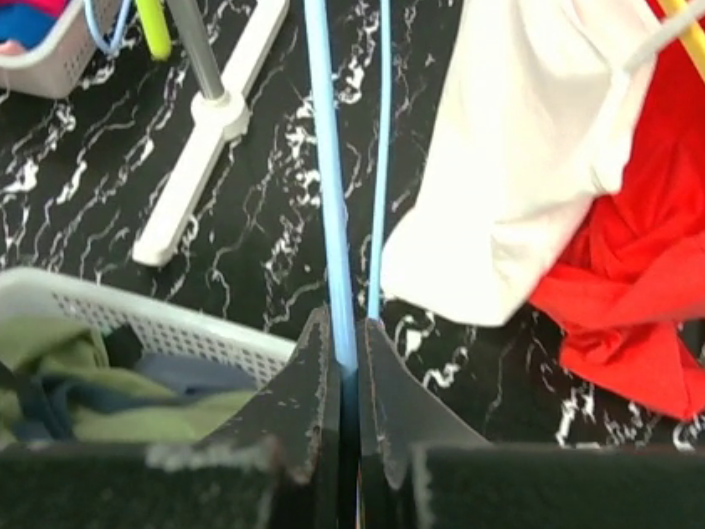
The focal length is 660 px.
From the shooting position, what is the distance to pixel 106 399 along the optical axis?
0.437m

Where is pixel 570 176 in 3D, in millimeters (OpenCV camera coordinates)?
(133, -54, 397)

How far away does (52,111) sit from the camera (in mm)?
727

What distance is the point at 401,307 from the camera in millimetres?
604

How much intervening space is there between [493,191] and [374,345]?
477mm

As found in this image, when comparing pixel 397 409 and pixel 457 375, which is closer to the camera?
pixel 397 409

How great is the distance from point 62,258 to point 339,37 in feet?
1.262

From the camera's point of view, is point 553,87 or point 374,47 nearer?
point 553,87

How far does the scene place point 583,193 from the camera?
39.7 centimetres

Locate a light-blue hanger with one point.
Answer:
(332, 174)

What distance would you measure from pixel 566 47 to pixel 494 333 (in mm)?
272

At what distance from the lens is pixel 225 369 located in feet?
1.680

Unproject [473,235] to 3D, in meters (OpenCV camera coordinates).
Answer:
(0.108, -0.026, 0.588)

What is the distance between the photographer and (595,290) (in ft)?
1.629

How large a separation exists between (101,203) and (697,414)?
1.937 feet

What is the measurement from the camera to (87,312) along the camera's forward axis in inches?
20.80

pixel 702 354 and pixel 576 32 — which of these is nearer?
pixel 576 32

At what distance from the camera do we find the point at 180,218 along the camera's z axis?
2.097ft
